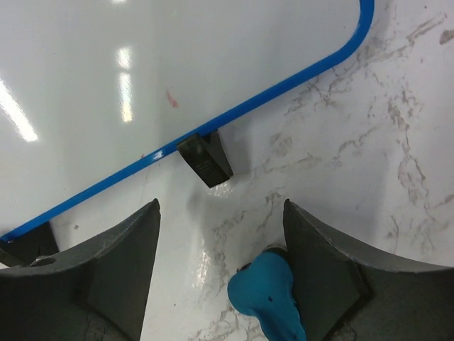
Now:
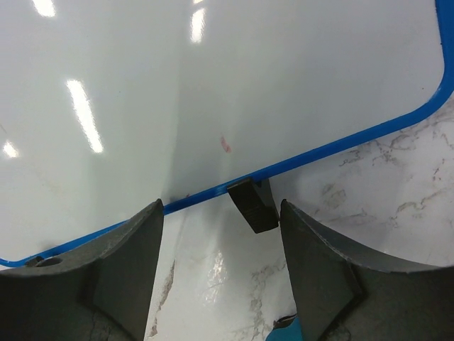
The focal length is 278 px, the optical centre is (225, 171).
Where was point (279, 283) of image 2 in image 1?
[238, 234]
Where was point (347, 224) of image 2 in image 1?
[296, 169]
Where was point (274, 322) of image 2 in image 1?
[238, 270]
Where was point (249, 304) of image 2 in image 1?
[213, 258]
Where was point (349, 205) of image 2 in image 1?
[296, 151]
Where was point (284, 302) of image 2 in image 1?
[245, 252]
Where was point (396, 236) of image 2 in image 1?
[340, 173]
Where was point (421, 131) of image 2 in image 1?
[355, 72]
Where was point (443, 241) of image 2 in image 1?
[379, 173]
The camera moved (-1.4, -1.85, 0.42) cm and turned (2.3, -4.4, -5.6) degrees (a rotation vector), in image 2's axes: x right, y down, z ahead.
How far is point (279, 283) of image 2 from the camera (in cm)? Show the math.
In image 1: (238, 234)
Lens distortion: small
With the camera's turn undone = (238, 234) rotated by (-2.3, 4.4, 5.6) degrees = (253, 248)
Shift in y = 248 - 283 = -35 px
Pixels from centre = 248 - 171 = 77 px
Depth = (focal length · move down - pixels from centre · move ahead) / shift = (278 · (-1.85) - 77 · 0.42) / (-35) = (-514.3 - 32.34) / (-35) = -546.64 / (-35) = 15.6 cm
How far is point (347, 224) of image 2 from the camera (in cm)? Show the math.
In image 1: (296, 169)
Lens distortion: small
With the camera's turn undone = (296, 169) rotated by (-2.3, 4.4, 5.6) degrees = (319, 188)
Shift in y = 188 - 224 = -36 px
Pixels from centre = 188 - 171 = 17 px
Depth = (focal length · move down - pixels from centre · move ahead) / shift = (278 · (-1.85) - 17 · 0.42) / (-36) = (-514.3 - 7.14) / (-36) = -521.44 / (-36) = 14.5 cm
